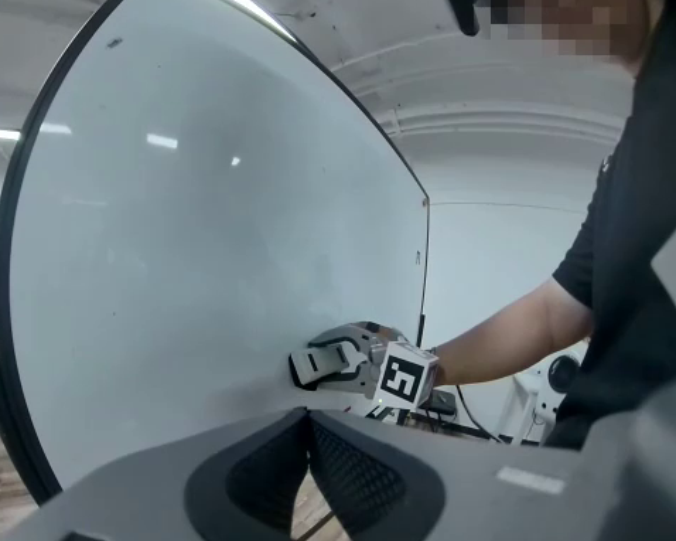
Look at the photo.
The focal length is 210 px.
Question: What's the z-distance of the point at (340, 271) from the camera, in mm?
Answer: About 453 mm

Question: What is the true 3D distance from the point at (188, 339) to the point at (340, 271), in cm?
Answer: About 31.6 cm

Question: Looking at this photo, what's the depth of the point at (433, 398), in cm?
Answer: About 156.3 cm

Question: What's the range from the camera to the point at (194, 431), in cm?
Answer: About 19.4 cm

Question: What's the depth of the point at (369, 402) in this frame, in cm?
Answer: About 61.7 cm

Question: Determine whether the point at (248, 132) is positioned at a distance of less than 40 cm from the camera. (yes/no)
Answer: Yes

